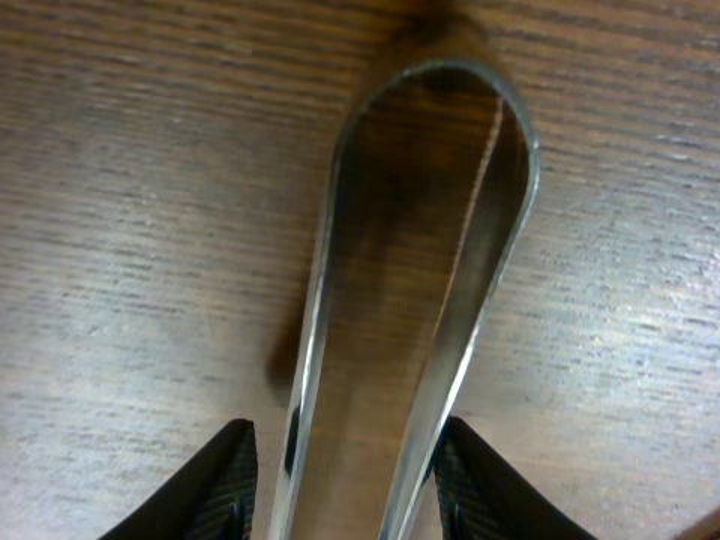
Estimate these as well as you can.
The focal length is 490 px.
Say the depth of the point at (x=77, y=491).
approximately 12.7 cm
I need to know which of the point at (x=644, y=492) and the point at (x=516, y=377) is farther from the camera.
the point at (x=644, y=492)
Determine the distance from the point at (x=695, y=425) to the point at (x=644, y=492).
approximately 2.7 cm
Need depth of the point at (x=56, y=444) from the camera.
approximately 11.4 cm
Which lies at a shorter distance from the camera: the point at (x=195, y=144) or the point at (x=695, y=425)?
the point at (x=195, y=144)
